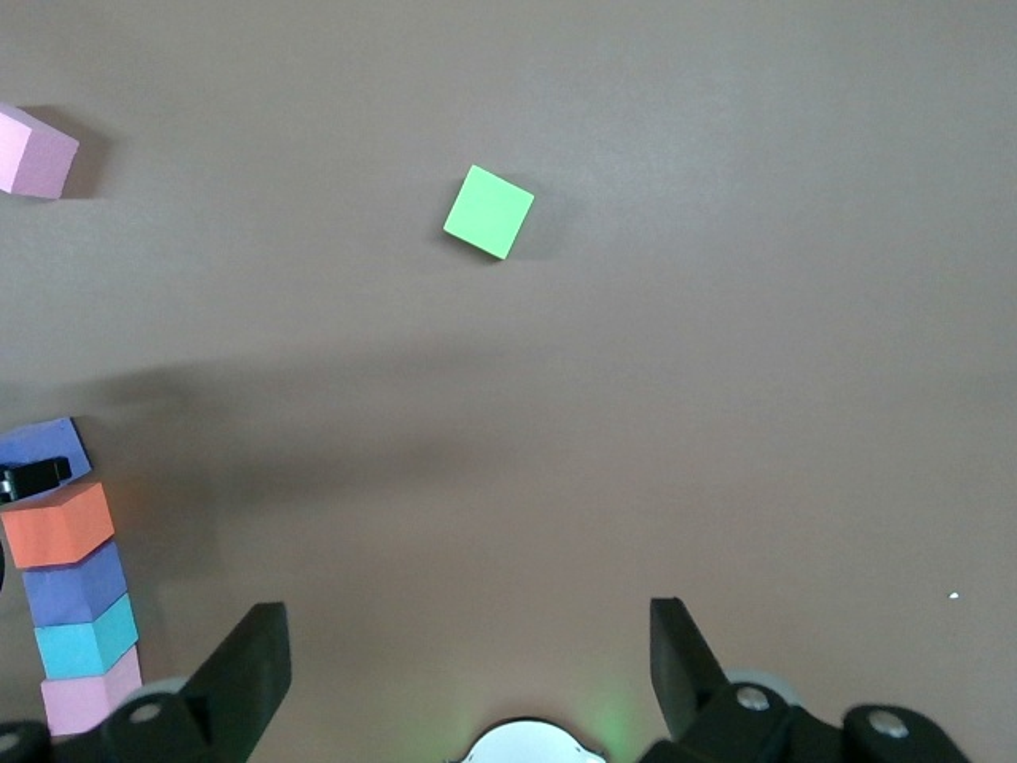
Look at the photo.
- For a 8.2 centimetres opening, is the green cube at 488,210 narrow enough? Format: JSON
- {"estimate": true}
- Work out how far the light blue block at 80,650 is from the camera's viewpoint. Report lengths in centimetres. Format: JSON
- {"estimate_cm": 61.1}
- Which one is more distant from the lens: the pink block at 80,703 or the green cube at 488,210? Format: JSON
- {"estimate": "pink block"}
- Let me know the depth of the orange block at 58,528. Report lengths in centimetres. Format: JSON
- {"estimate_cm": 58.0}
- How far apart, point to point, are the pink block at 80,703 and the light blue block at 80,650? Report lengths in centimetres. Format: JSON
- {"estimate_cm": 6.1}
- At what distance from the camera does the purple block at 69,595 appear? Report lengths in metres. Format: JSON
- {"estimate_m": 0.599}
